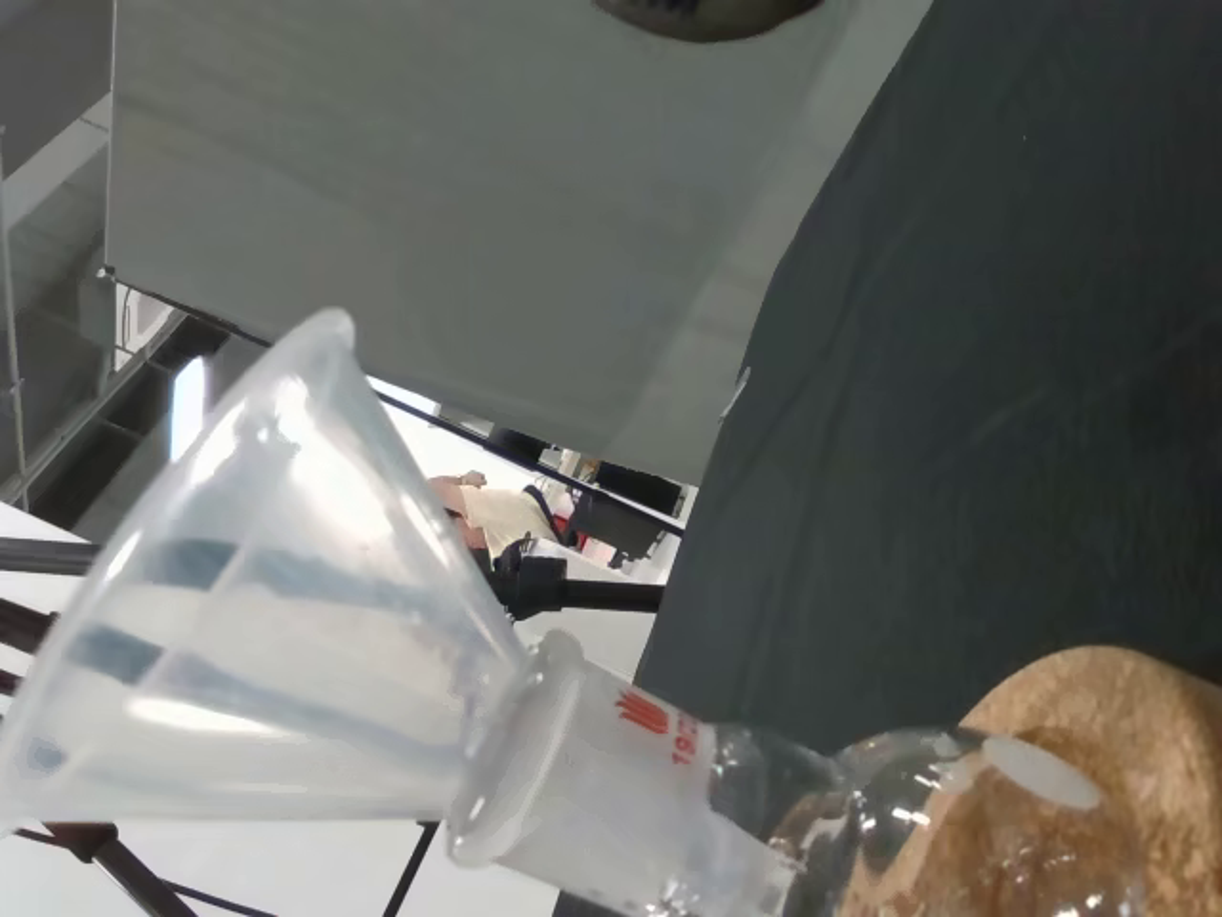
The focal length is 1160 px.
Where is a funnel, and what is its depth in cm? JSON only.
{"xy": [287, 644], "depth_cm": 10.9}
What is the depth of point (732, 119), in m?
1.662
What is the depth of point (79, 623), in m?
0.099
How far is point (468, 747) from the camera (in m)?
0.119
